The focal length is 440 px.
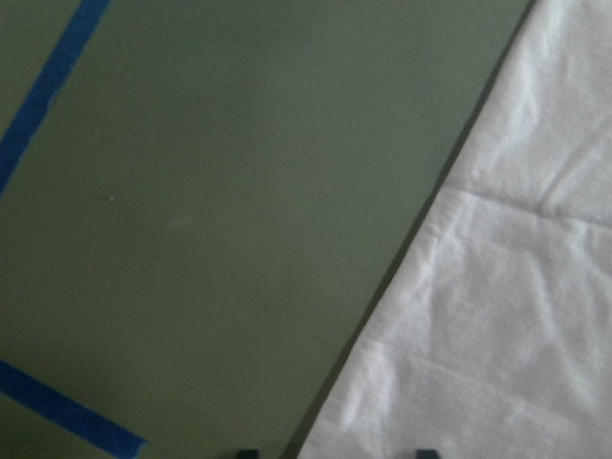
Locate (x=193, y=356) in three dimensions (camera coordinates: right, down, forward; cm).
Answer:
(-4.0, 4.4, 15.7)

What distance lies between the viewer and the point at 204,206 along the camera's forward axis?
0.16 metres

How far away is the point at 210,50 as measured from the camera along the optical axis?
0.16 meters

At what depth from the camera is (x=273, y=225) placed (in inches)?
6.26

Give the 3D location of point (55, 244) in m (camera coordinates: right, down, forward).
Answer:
(-0.090, 0.004, 0.160)

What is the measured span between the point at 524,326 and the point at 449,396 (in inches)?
1.40

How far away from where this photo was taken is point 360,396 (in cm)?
15.5

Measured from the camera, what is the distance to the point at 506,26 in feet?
0.53

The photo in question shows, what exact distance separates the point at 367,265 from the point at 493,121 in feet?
0.22

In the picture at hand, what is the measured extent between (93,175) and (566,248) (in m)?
0.17

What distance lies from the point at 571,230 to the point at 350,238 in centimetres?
7.8

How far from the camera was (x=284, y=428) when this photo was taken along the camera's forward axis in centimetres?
15.5

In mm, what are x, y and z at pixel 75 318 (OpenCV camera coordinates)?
(-82, 31, 158)

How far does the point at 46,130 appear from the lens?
164mm

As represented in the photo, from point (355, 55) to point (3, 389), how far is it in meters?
0.17

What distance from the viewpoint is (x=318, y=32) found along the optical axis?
0.535 ft

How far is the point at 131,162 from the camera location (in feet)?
0.53

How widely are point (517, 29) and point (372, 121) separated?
64mm
